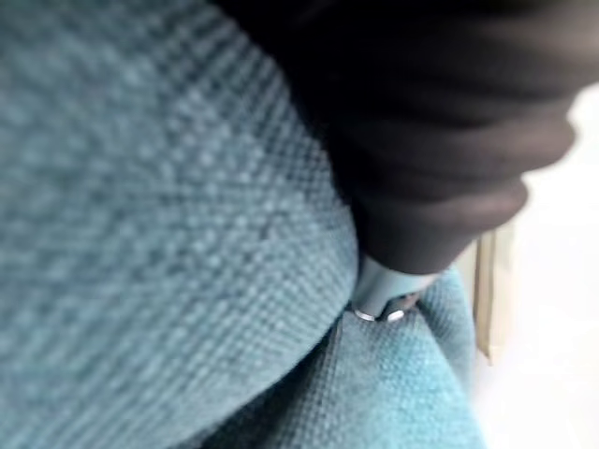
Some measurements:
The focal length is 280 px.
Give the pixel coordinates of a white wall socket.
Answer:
I don't see the white wall socket anywhere in the frame.
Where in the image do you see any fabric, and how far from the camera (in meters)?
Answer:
(141,235), 0.048 metres
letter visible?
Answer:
No
